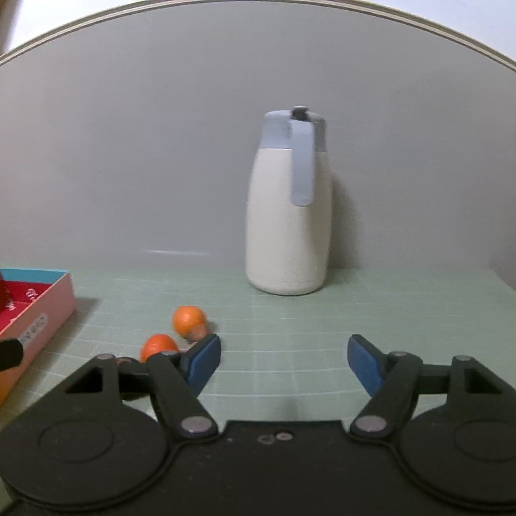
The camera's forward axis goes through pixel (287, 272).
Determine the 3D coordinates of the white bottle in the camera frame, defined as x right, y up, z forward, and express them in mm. (-4, 75, 383)
